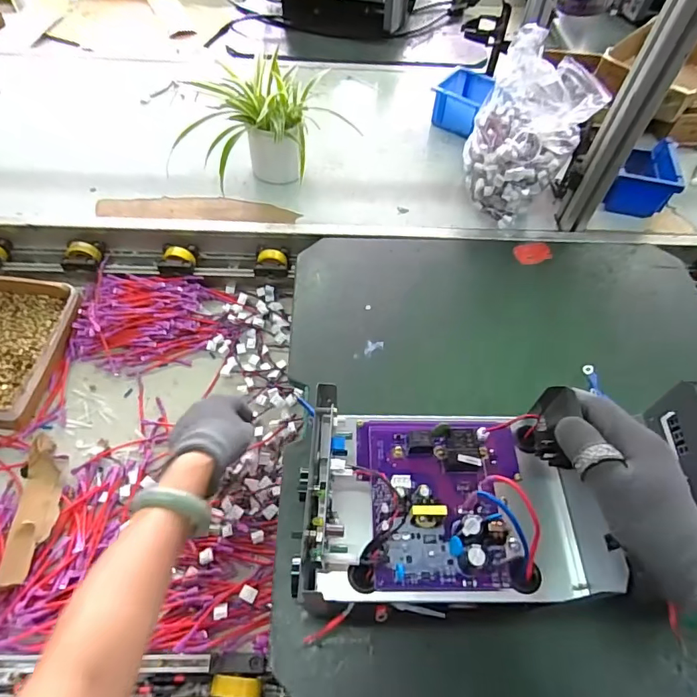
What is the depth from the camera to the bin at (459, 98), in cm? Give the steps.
Opposite edges: (472, 70), (443, 130)
Actual size across the view ≈ 12.5 cm
Size in pixels = √((472 − 443)² + (130 − 70)²) = 67 px
Focal length ≈ 470 px
Depth = focal length × actual size / size in pixels = 470 × 12.5 / 67 = 87.7 cm
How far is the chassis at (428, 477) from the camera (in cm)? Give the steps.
Opposite edges: (290, 566), (629, 566)
Actual size across the view ≈ 26.6 cm
Size in pixels = 629 − 290 = 339 px
Depth = focal length × actual size / size in pixels = 470 × 26.6 / 339 = 36.9 cm
